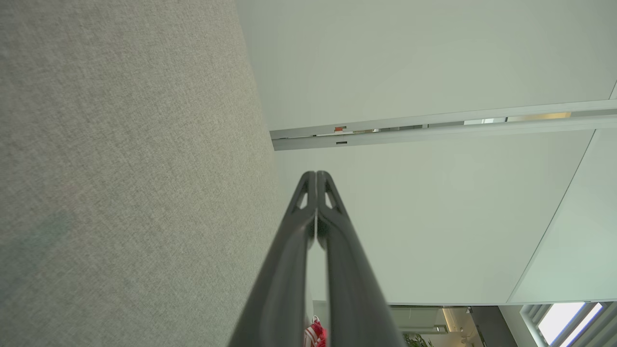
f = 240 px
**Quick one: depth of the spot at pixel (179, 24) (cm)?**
21.2

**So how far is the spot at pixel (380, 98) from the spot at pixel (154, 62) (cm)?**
59.4

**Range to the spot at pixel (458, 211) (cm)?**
84.5

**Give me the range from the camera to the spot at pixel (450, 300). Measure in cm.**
111.5

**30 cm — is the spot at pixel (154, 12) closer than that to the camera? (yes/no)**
yes

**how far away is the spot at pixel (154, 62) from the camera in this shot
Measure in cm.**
18.2

